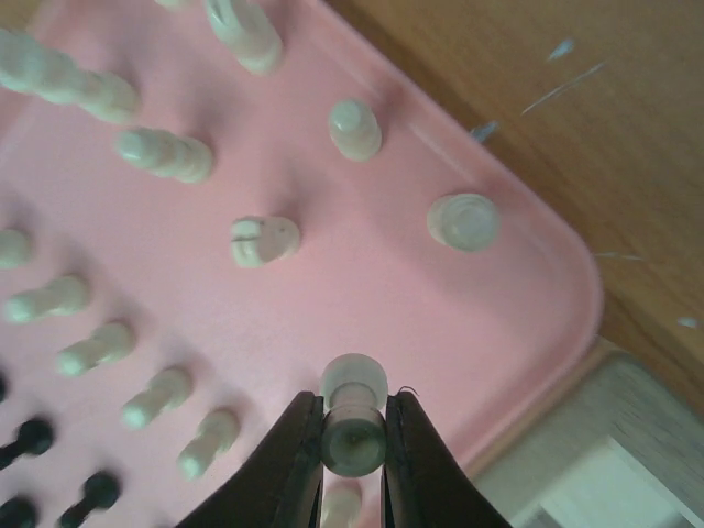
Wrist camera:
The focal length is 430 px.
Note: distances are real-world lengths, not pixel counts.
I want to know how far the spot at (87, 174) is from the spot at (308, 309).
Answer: Close to 10.3 centimetres.
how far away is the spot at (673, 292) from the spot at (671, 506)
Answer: That's roughly 7.1 centimetres.
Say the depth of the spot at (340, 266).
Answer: Looks like 16.3 centimetres.
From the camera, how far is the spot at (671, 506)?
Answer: About 13.7 centimetres from the camera.
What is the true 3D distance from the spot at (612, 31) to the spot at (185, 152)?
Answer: Best guess: 15.0 centimetres.
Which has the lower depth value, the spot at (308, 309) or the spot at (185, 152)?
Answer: The spot at (185, 152) is closer.
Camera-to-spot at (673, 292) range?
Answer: Around 15.2 centimetres.
